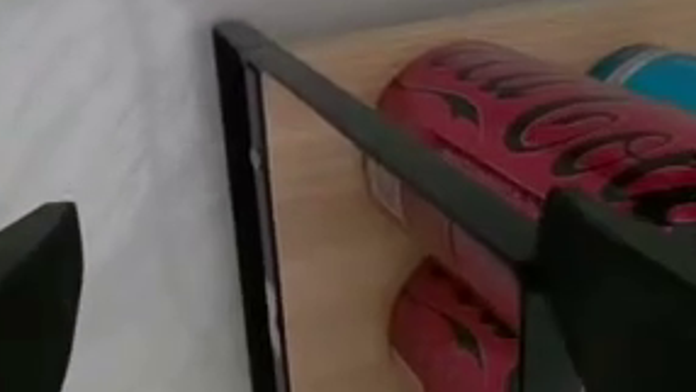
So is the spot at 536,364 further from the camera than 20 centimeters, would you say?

no

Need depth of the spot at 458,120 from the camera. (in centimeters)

20.3 centimeters from the camera.

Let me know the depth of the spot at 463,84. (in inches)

I'd say 8.4 inches.

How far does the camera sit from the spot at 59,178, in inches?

That's 10.4 inches.

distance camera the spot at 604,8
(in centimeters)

It's about 27.4 centimeters away.

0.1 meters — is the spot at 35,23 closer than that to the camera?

no

